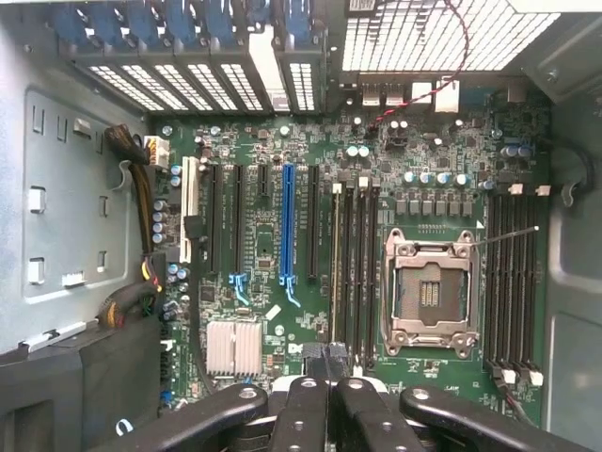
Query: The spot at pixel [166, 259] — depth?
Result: That's 31.1 cm.
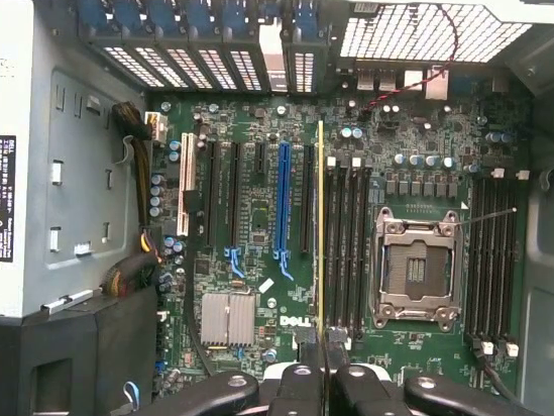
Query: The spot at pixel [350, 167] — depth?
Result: That's 32.9 cm.
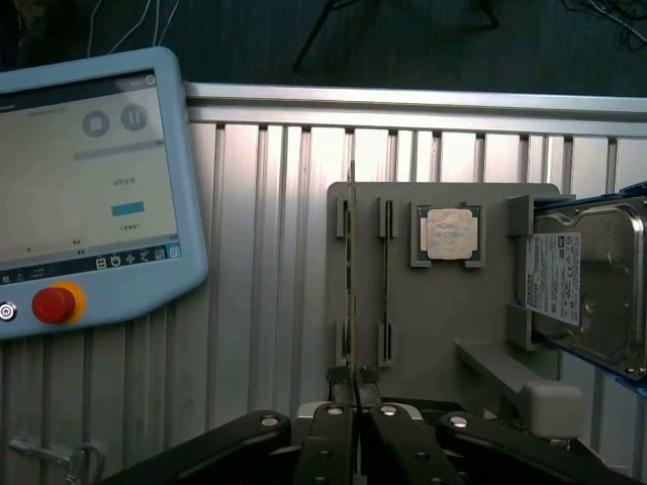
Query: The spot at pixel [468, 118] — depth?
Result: That's 36.3 cm.
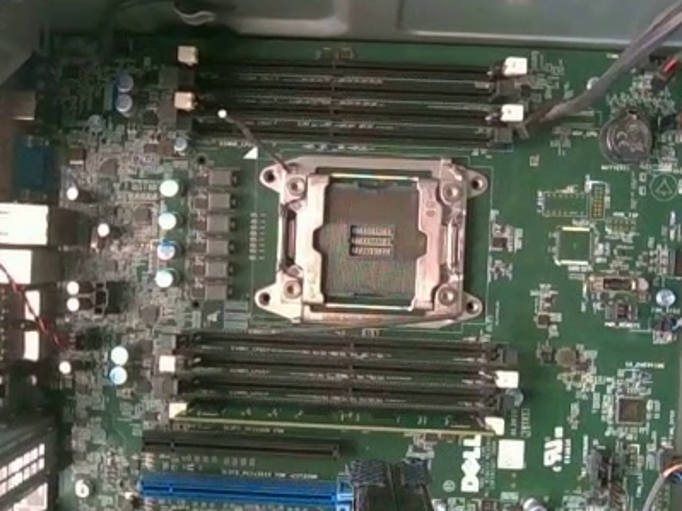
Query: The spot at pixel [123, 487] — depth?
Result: That's 31.4 cm.
